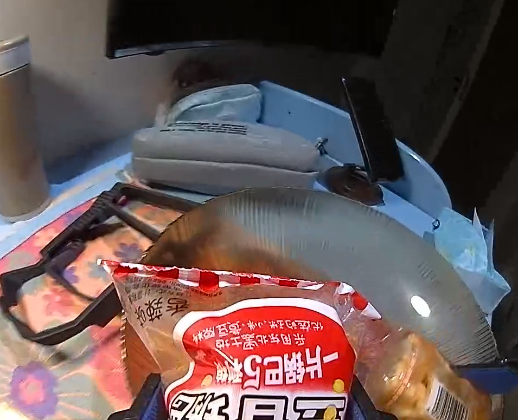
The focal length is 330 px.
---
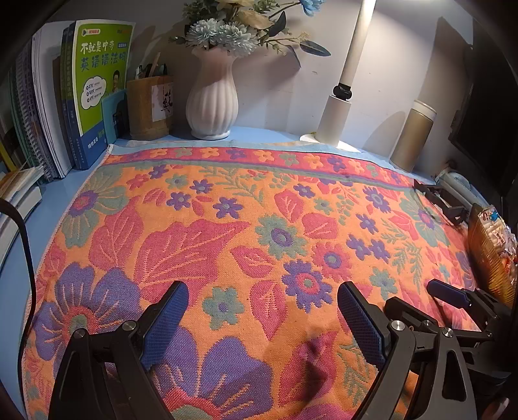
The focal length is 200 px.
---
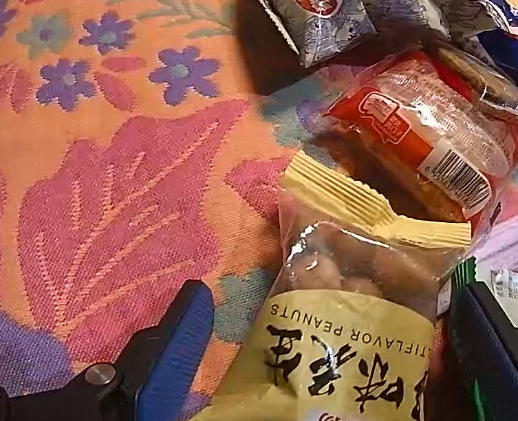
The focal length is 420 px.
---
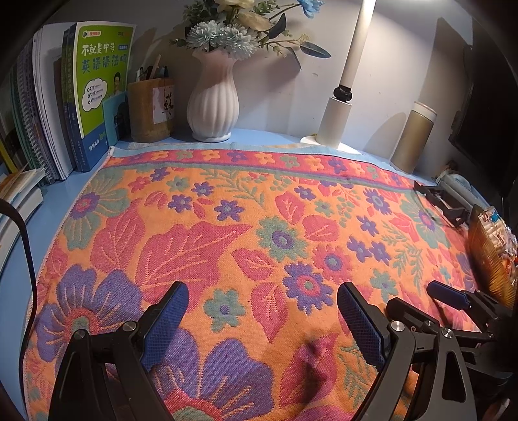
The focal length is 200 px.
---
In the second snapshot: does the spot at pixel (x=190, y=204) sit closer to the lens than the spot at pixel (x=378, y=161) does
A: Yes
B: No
A: Yes
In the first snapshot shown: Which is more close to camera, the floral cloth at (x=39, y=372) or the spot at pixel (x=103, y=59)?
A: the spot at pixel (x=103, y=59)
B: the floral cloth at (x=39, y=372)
B: the floral cloth at (x=39, y=372)
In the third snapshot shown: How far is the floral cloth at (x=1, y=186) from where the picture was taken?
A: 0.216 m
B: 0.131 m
B: 0.131 m
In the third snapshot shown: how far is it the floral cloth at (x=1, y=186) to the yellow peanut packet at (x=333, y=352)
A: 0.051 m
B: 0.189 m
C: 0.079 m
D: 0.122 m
D: 0.122 m
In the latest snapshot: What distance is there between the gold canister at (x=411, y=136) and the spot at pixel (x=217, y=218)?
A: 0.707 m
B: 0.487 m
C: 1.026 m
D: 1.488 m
B: 0.487 m
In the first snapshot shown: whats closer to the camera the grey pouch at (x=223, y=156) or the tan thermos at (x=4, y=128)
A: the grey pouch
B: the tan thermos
B: the tan thermos
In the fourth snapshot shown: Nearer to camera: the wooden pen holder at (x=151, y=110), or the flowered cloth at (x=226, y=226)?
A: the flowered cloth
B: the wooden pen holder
A: the flowered cloth
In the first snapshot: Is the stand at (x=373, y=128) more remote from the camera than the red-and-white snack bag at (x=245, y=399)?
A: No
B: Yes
B: Yes
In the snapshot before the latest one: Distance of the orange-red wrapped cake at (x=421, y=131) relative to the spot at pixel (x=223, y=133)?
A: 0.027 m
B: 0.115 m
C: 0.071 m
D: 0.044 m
C: 0.071 m
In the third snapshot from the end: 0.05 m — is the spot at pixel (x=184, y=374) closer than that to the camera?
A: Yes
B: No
B: No
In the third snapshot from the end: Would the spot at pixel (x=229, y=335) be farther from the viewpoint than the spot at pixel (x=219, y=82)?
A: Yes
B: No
B: No
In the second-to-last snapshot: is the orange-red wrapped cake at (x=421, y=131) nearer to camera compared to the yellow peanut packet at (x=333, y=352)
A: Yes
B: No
B: No
